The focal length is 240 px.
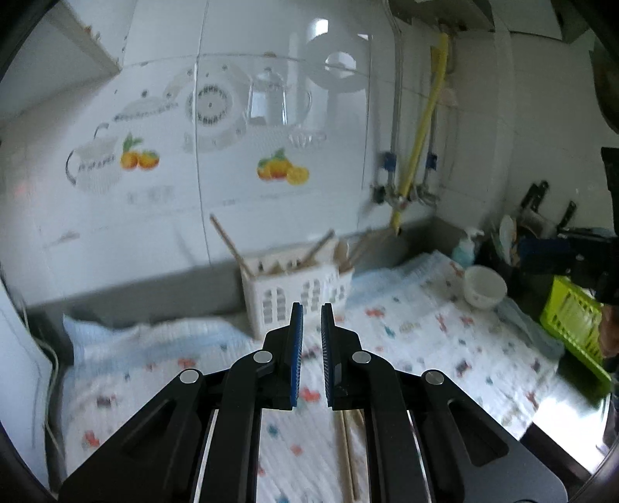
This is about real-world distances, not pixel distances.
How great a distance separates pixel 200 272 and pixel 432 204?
539mm

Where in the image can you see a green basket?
[573,321]

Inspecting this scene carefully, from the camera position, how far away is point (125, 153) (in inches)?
9.85

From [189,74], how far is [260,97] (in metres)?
0.123

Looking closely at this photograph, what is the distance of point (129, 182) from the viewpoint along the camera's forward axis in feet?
0.891

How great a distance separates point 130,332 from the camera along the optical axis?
31.9cm

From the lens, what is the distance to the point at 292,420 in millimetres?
266

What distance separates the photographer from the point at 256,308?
351 mm

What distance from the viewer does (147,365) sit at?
304 millimetres

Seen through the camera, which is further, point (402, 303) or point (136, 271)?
point (402, 303)

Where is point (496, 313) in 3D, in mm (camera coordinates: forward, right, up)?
(443, 458, -156)

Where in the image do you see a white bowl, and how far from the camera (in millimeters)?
(484,286), 490 millimeters

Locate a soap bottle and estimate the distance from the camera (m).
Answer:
(466,248), 0.539 m

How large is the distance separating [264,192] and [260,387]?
36.6 centimetres

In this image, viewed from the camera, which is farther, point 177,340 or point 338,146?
point 338,146

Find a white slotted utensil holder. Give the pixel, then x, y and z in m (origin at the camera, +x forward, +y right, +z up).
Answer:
(298,286), at (0.360, -0.020, -0.056)

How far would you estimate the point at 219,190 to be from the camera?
0.357 metres

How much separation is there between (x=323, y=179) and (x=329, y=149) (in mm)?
59

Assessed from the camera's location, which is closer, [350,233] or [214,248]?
[214,248]

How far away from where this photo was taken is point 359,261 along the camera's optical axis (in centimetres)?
55.7

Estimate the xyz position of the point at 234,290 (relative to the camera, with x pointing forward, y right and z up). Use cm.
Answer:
(42.7, -14.4, -7.6)
